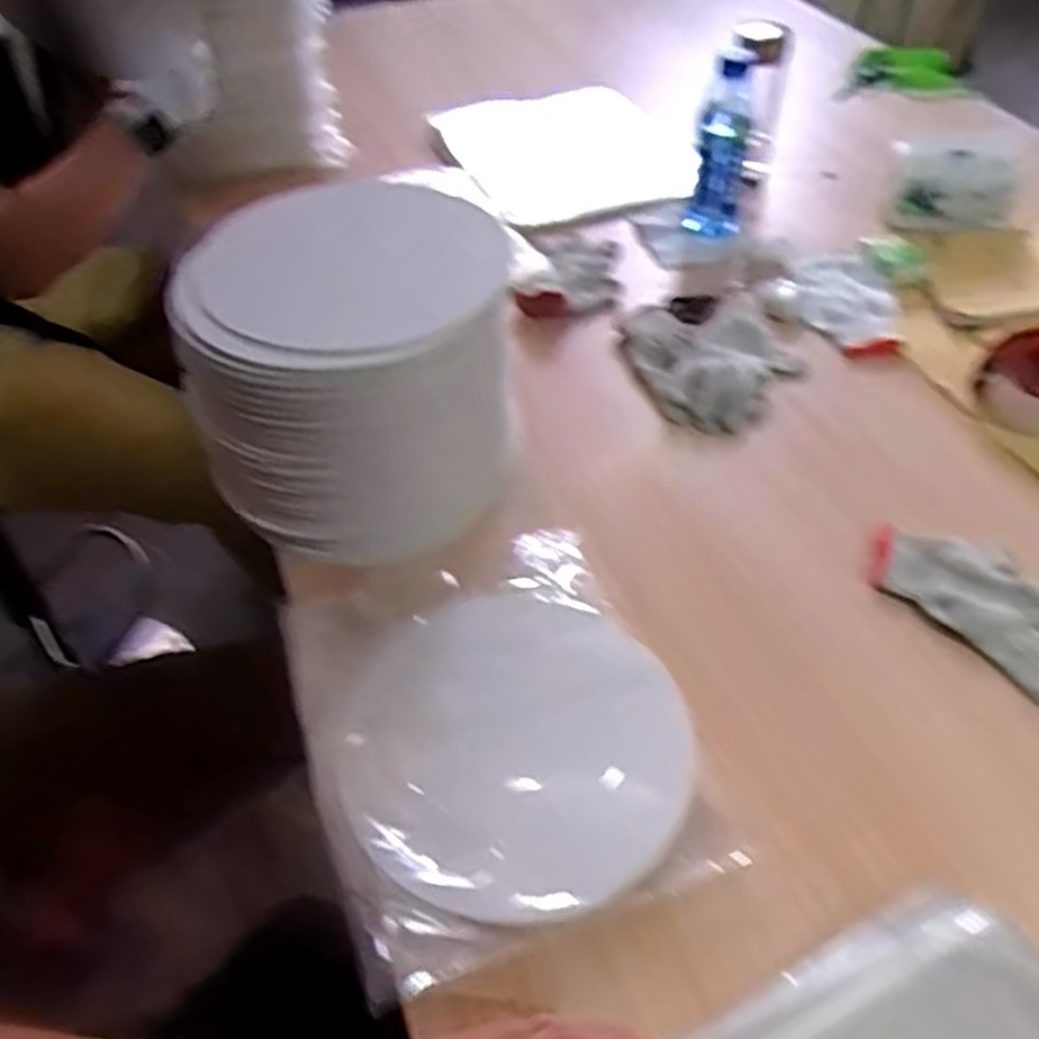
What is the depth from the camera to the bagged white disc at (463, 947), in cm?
63.9
